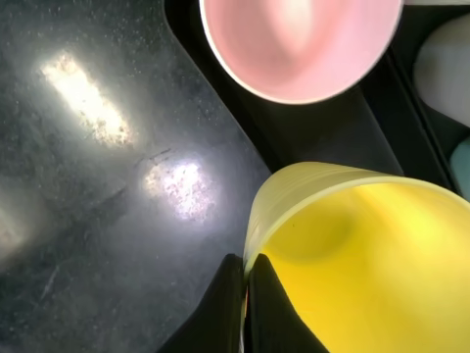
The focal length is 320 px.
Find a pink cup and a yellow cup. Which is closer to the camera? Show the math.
Pink cup: at (297, 48), depth ~ 19.5 cm
Yellow cup: at (386, 251), depth ~ 14.5 cm
Depths: 14.5 < 19.5
Closer: yellow cup
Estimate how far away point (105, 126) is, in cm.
21.5
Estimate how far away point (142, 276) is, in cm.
25.8
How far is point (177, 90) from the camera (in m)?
0.210
